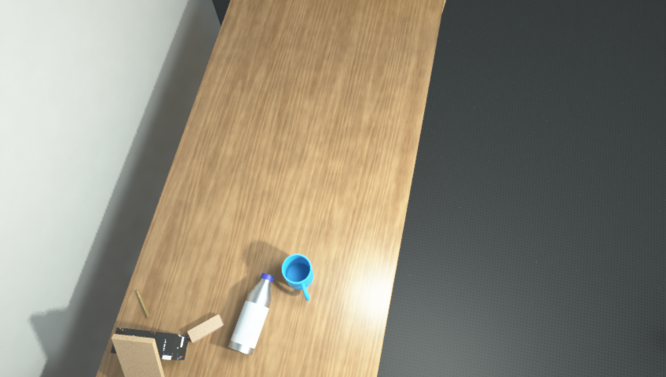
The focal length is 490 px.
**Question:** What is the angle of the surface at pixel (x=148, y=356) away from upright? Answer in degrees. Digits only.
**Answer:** 33

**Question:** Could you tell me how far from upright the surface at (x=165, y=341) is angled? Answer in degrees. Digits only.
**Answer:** 90

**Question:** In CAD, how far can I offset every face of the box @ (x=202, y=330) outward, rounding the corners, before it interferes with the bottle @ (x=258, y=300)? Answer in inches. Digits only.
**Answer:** 1.3

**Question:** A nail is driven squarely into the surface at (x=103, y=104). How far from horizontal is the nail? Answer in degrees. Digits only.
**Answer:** 0

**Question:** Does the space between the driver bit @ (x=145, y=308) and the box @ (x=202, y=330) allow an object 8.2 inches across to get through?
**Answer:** No

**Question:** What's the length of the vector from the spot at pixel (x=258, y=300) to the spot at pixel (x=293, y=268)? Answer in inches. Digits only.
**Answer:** 4.8

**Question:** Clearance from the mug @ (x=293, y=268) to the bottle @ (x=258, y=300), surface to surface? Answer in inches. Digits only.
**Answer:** 1.0

